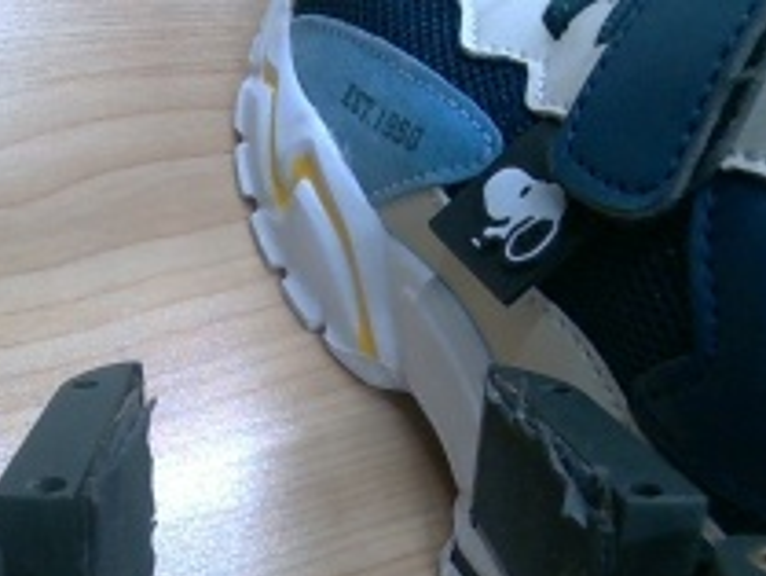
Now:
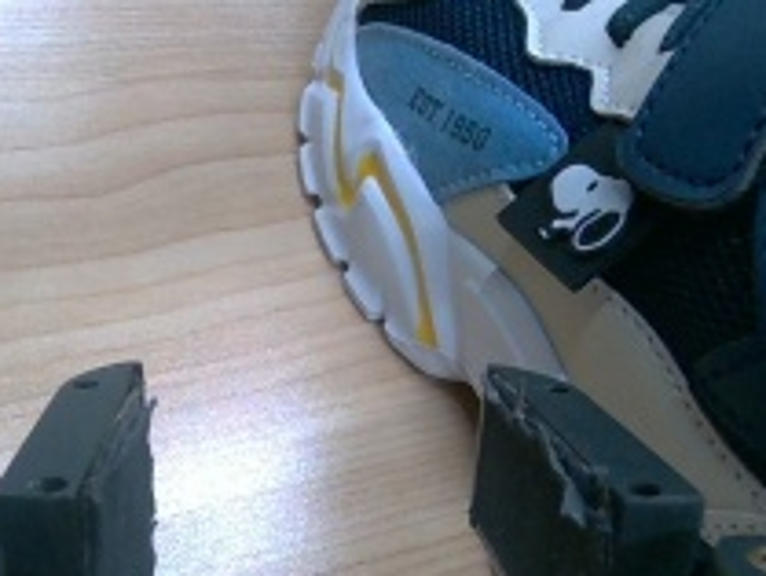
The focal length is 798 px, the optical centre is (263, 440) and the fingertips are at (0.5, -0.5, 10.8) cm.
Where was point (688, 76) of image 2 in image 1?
[620, 73]
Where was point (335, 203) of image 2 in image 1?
[271, 206]
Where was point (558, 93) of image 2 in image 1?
[493, 89]
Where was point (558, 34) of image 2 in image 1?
[493, 25]
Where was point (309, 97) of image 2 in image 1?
[245, 93]
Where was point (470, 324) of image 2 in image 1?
[411, 334]
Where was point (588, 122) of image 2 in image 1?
[523, 121]
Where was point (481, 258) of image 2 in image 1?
[419, 265]
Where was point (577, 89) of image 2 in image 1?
[512, 85]
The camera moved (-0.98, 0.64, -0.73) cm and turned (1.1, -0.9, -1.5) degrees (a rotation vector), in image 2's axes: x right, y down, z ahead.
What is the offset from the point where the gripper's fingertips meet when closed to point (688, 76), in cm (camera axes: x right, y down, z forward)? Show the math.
Same point in image 1: (620, 73)
Lens distortion: small
Without the rotation = (620, 73) rotated by (-1.1, 0.9, 1.5) degrees = (641, 98)
Parallax in x = 641 - 688 = -47 px
Pixels from centre = 641 - 263 = 378 px
Depth = (focal length * move right - pixels from centre * move ahead) / parallax = (798 * (-0.98) - 378 * (-0.73)) / (-47) = (-782.04 - (-275.94)) / (-47) = -506.1 / (-47) = 10.8 cm
Right of the camera = (x - centre x) * depth / focal length = (688 - 263) * 10.8 / 798 = 5.8 cm
Down from the camera = (y - centre y) * depth / focal length = (76 - 440) * 10.8 / 798 = -4.9 cm
Offset = (right, down, depth) - fingertips = (5.8, -4.9, 10.8) - (0.5, -0.5, 10.8) = (5.3, -4.4, 0.0) cm
If I closed now, would that point be between the fingertips? no
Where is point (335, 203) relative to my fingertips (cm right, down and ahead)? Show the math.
Same point in image 1: (271, 206)
Lens distortion: small
Without the rotation = (271, 206) rotated by (-1.1, 0.9, 1.5) degrees = (289, 223)
Parallax in x = 289 - 335 = -46 px
Pixels from centre = 289 - 263 = 26 px
Depth = (focal length * move right - pixels from centre * move ahead) / parallax = (798 * (-0.98) - 26 * (-0.73)) / (-46) = (-782.04 - (-18.98)) / (-46) = -763.06 / (-46) = 16.6 cm
Right of the camera = (x - centre x) * depth / focal length = (335 - 263) * 16.6 / 798 = 1.5 cm
Down from the camera = (y - centre y) * depth / focal length = (203 - 440) * 16.6 / 798 = -4.9 cm
Offset = (right, down, depth) - fingertips = (1.5, -4.9, 16.6) - (0.5, -0.5, 10.8) = (1.0, -4.4, 5.8) cm
If I closed now, would that point be between the fingertips? no
